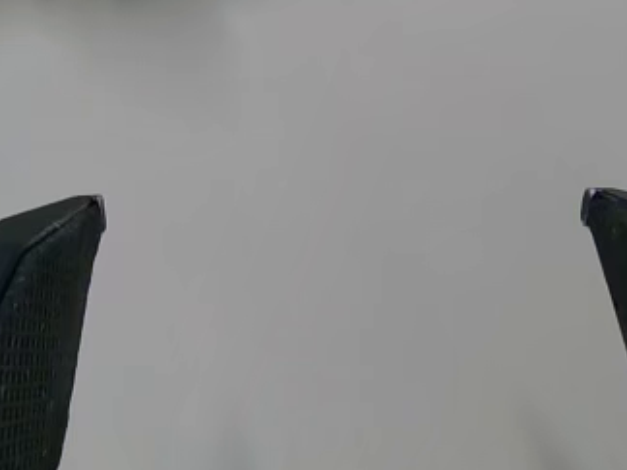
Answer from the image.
The point at (248, 405) is at a depth of 20 centimeters.
Between the point at (266, 37) and the point at (142, 163), the object deeper in the scene is the point at (266, 37).
Of the point at (107, 173) and the point at (256, 459), the one nearer the lens is the point at (256, 459).
The distance of the point at (142, 163) from the point at (175, 10) is about 9 centimeters.
The point at (175, 10) is at a depth of 30 centimeters.
